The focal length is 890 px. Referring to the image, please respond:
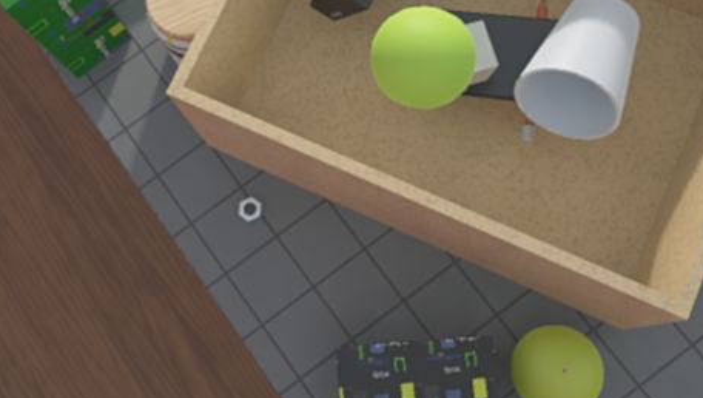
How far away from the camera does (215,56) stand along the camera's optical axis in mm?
710

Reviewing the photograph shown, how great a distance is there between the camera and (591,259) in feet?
2.62

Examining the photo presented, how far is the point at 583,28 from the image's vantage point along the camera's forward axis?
0.71 m

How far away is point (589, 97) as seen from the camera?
75.7 centimetres

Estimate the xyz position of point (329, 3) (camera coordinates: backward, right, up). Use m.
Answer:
(-0.808, -0.020, 0.178)

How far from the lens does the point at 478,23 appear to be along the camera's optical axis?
2.483 feet

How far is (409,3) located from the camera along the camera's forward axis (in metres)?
0.85

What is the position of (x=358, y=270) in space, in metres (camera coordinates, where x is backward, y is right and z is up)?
(-0.809, 0.006, -0.064)

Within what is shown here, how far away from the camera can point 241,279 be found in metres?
0.81

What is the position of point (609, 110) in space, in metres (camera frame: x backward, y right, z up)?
(-0.734, 0.207, 0.072)

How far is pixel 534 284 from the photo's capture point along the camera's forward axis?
2.524 ft

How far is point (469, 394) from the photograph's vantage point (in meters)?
0.71
